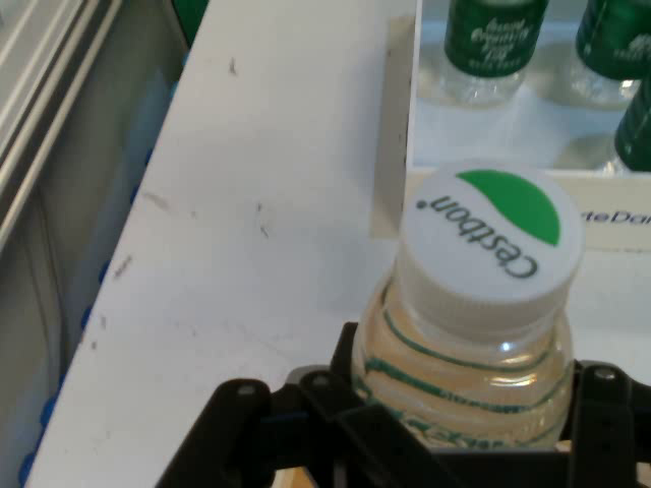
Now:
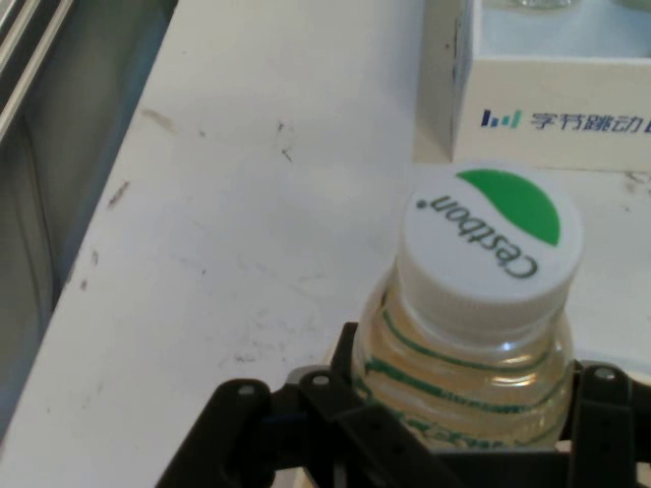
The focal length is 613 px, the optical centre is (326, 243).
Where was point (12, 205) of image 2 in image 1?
[26, 259]
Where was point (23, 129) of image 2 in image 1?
[36, 191]
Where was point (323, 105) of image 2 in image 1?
[296, 187]
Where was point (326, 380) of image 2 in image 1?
on the gripper
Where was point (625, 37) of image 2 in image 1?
[547, 128]
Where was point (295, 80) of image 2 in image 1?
[272, 166]
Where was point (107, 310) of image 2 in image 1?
[114, 367]
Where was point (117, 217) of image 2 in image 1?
[122, 286]
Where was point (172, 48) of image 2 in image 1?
[169, 137]
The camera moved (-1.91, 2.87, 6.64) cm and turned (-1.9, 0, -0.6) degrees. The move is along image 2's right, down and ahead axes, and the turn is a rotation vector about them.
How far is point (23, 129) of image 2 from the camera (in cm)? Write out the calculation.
In image 1: (36, 191)
Lens distortion: small
Corrected for the turn = (36, 191) rotated by (1.9, 0, 0.6) degrees = (36, 167)
Parallax in y = 167 - 129 = 38 px
Pixels from centre = 167 - 243 = -76 px
Depth = (focal length · move down - pixels from centre · move ahead) / parallax = (613 · 2.87 - (-76) · 6.64) / 38 = (1759.31 - (-504.64)) / 38 = 2263.95 / 38 = 59.6 cm
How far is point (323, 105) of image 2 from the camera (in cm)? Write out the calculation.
In image 1: (296, 187)
Lens distortion: small
Corrected for the turn = (296, 187) rotated by (1.9, 0, 0.6) degrees = (297, 166)
Parallax in y = 166 - 105 = 61 px
Pixels from centre = 166 - 243 = -77 px
Depth = (focal length · move down - pixels from centre · move ahead) / parallax = (613 · 2.87 - (-77) · 6.64) / 61 = (1759.31 - (-511.28)) / 61 = 2270.59 / 61 = 37.2 cm
